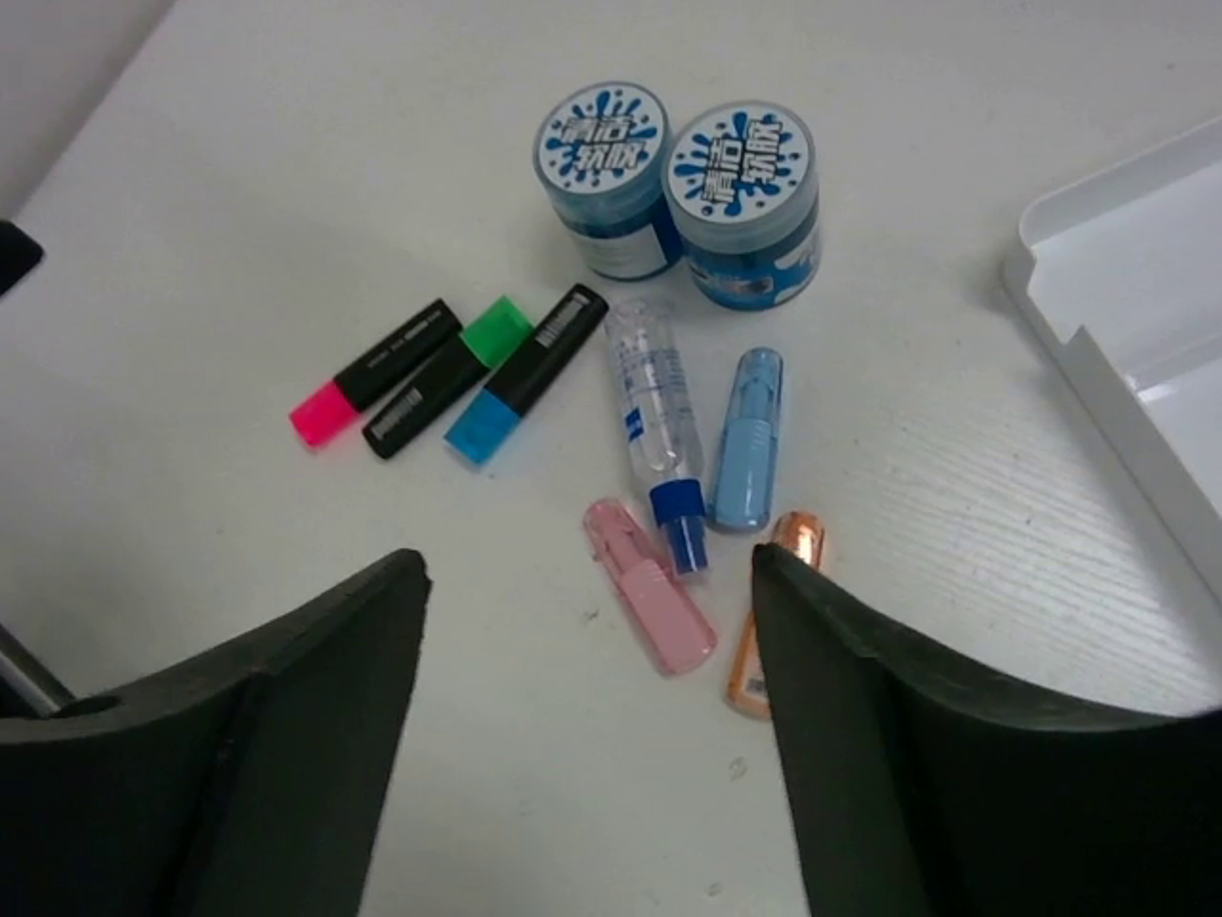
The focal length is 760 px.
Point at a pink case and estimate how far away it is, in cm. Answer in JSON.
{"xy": [680, 639], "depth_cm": 31.9}
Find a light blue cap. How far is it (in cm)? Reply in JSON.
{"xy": [739, 507], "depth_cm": 32.7}
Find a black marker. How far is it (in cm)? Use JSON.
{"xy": [520, 383], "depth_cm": 37.6}
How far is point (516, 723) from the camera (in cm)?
33.7
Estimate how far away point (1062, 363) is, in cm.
31.7
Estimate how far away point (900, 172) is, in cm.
36.9
